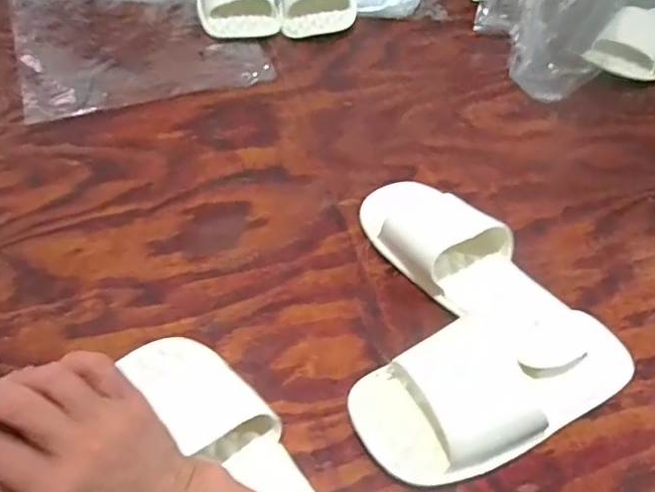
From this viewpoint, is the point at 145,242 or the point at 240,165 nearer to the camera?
the point at 145,242

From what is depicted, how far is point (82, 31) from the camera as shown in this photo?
0.760m

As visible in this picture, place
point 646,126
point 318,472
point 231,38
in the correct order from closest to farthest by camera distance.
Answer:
point 318,472 < point 646,126 < point 231,38

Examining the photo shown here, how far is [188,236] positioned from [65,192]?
136 mm

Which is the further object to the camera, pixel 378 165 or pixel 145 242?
pixel 378 165

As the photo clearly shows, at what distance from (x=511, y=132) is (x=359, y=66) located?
22.3 cm

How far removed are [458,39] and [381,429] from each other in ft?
2.015

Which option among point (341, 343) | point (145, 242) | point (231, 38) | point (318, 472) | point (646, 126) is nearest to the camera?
point (318, 472)

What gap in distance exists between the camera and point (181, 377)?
1.362 ft

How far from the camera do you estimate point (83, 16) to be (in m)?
0.778

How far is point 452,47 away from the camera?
796mm

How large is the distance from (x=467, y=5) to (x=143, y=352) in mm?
748

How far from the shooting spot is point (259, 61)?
2.419 ft

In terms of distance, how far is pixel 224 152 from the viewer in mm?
607

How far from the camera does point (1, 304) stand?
1.557ft

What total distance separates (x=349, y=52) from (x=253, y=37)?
0.449 ft

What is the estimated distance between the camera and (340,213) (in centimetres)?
56.1

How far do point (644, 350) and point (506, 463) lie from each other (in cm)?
17.1

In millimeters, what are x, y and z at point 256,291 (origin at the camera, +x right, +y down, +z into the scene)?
(-63, 41, 497)

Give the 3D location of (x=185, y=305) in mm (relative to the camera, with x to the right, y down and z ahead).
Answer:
(-123, 52, 484)

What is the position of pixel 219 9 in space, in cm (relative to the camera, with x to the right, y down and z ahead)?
(-14.9, -32.7, 77.2)

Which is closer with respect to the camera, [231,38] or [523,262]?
[523,262]

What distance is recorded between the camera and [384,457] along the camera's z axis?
0.396 metres
